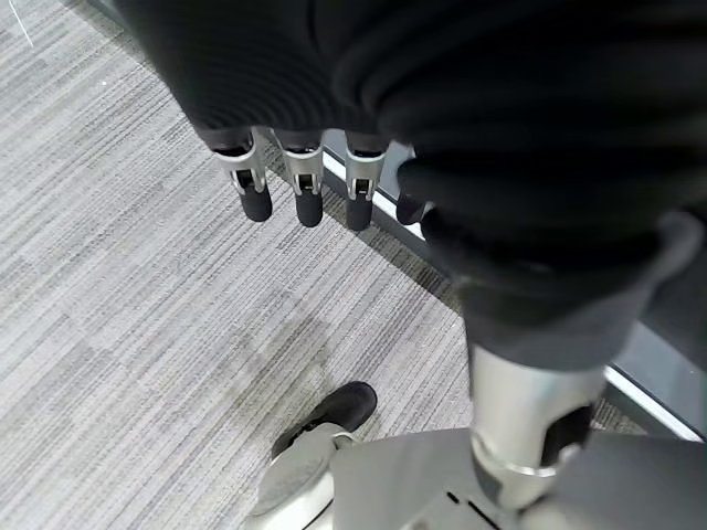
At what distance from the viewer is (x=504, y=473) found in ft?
0.355

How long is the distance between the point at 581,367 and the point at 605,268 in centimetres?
2.9

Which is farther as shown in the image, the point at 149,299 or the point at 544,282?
the point at 149,299

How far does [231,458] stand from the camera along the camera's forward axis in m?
0.526

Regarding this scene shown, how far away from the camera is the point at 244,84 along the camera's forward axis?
74 mm

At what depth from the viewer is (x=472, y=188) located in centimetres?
6.3

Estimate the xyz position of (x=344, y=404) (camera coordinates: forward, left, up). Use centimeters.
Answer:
(54.9, 2.7, -19.1)

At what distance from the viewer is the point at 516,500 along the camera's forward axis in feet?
0.381

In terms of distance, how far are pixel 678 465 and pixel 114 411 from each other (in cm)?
64.7

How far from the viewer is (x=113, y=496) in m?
0.498

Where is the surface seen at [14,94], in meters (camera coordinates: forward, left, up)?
(0.650, 0.669, 0.369)

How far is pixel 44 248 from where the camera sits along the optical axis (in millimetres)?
578

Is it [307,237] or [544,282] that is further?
[307,237]

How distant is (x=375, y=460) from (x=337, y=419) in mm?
345

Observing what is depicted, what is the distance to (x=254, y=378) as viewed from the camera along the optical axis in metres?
0.558

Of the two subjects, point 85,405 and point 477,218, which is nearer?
point 477,218

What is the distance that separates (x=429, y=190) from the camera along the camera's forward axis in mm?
70

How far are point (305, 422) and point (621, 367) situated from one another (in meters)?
0.466

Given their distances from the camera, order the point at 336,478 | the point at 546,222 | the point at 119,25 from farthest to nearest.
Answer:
1. the point at 119,25
2. the point at 336,478
3. the point at 546,222

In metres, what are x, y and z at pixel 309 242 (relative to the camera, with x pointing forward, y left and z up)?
(0.630, 0.094, 0.078)

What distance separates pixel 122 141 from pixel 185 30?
751mm

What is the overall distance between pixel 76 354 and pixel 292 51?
661mm

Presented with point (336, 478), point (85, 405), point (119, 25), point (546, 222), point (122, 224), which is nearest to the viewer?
point (546, 222)
